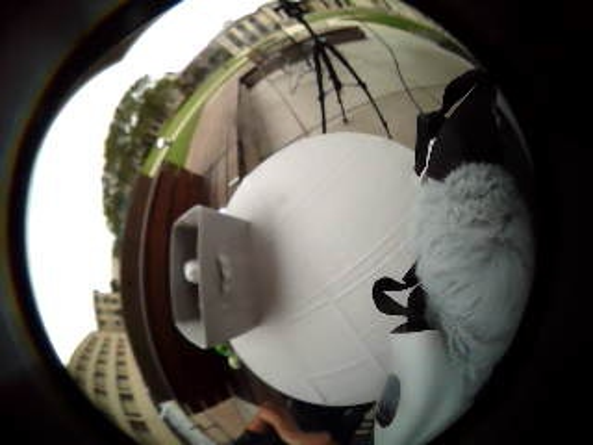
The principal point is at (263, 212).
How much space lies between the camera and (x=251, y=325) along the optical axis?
32.3 centimetres

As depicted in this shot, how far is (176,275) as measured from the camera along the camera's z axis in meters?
0.415

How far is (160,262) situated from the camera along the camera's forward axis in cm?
94.3

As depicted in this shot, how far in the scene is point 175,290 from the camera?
0.397 meters

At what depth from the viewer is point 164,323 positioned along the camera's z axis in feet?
2.475

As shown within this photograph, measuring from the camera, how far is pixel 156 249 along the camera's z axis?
3.144 ft

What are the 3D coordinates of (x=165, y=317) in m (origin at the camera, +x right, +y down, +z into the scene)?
(-0.737, 0.798, 0.784)

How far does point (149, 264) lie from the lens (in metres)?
0.879

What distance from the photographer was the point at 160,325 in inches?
28.73

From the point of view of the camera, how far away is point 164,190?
1.162 meters
